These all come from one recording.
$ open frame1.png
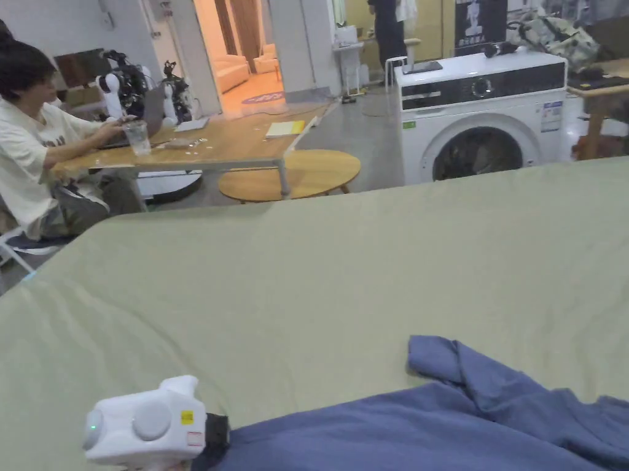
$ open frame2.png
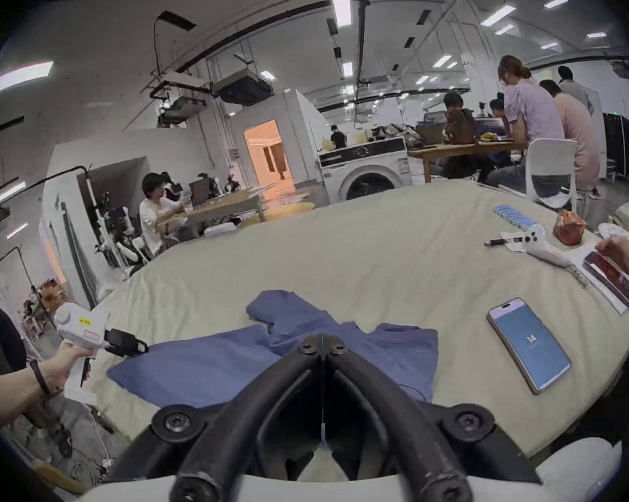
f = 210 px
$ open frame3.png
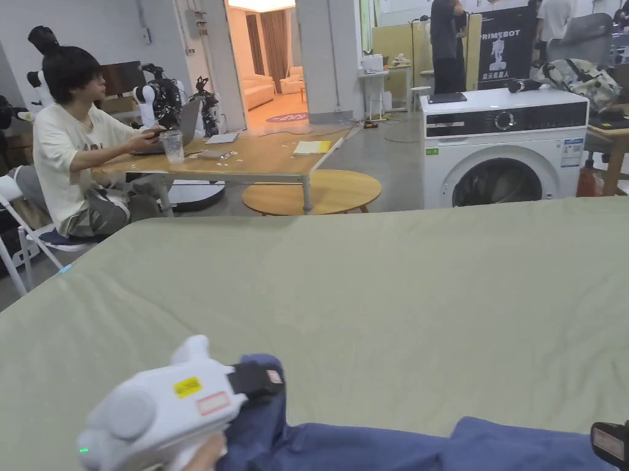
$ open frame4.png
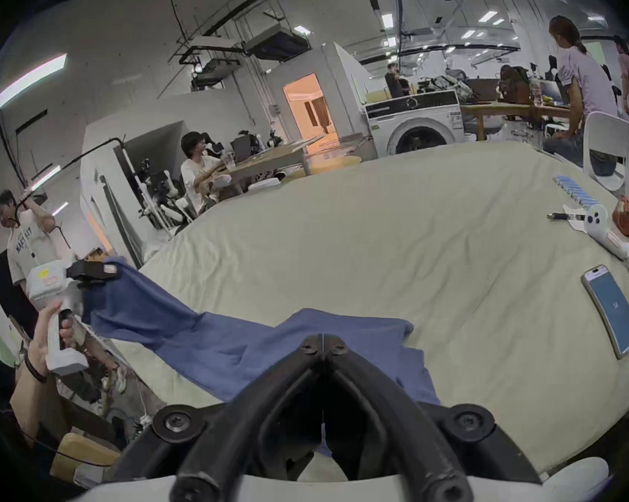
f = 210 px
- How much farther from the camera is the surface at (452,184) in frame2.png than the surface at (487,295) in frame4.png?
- 2.2 ft.
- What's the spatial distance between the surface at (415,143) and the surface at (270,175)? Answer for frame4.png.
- 8.1 ft.
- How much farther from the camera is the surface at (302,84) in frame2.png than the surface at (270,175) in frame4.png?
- 9.9 ft.
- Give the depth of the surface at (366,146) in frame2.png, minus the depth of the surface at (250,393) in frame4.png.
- 3.8 ft.
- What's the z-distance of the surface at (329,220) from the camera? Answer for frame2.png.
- 2.8 ft.
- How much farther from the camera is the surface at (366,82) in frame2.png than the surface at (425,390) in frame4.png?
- 18.9 ft.
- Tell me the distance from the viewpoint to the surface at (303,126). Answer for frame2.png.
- 18.0 ft.
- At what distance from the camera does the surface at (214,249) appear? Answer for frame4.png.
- 2.2 ft.
